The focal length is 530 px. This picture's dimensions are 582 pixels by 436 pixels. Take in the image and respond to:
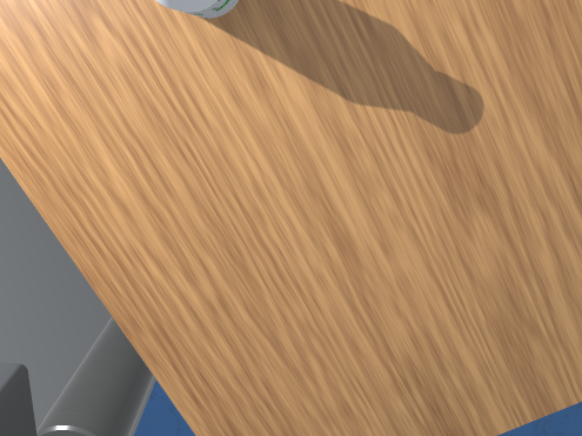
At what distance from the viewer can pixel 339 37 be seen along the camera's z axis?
42.2 cm

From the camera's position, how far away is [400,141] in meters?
0.45

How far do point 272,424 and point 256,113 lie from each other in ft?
1.02

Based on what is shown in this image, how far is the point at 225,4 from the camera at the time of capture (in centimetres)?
36.8

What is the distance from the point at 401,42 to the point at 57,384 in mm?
704

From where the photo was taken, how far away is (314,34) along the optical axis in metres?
0.42

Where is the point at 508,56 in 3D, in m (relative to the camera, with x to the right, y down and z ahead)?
(0.174, -0.129, 0.426)

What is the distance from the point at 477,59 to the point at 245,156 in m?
0.20

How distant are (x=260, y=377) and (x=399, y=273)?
0.17 m

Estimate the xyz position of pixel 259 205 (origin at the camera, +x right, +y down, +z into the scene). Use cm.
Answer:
(-2.8, -1.2, 46.6)

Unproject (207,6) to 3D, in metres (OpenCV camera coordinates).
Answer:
(-0.052, -0.132, 0.329)

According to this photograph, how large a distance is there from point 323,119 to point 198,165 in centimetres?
11.4

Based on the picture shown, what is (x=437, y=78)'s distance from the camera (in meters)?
0.43

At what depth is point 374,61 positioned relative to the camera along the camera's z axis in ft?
1.40

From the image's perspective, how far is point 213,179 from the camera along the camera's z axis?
0.46m

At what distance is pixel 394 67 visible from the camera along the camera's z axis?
42.9cm

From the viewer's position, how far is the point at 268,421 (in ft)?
1.77

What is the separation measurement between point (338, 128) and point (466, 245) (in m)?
0.16
